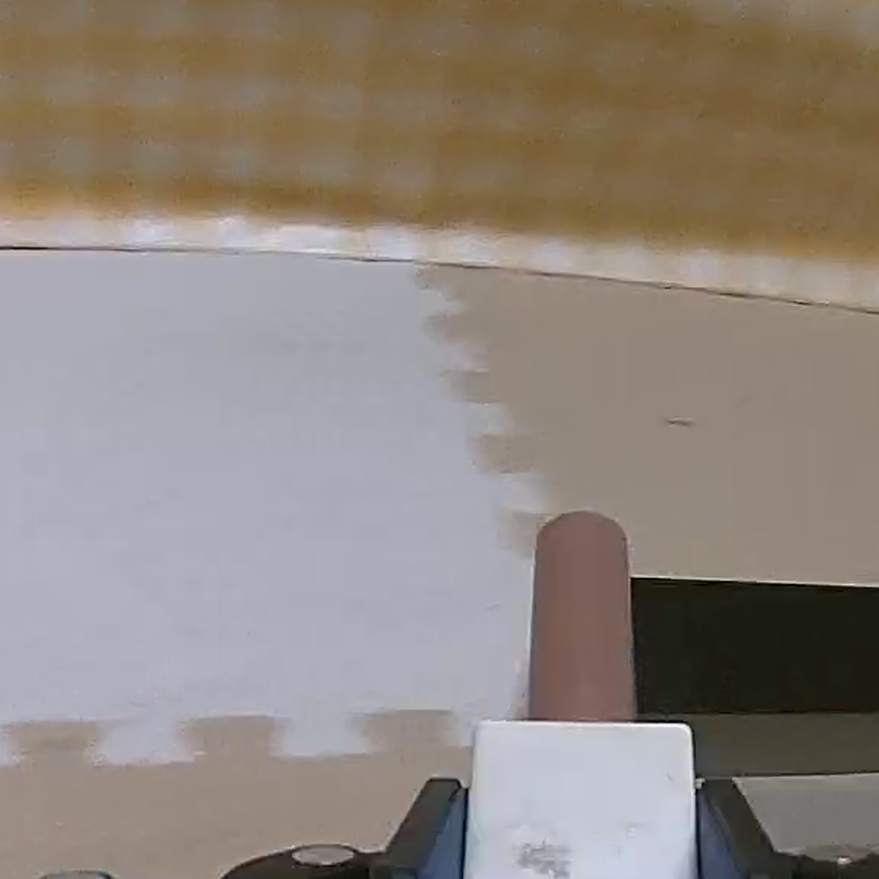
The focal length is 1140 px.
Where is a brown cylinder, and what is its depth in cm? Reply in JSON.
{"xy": [581, 664], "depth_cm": 17.1}
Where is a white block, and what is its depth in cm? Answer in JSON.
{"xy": [581, 815], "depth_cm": 14.0}
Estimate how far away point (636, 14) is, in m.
0.455
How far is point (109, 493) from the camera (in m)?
0.345
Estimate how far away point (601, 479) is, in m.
0.417
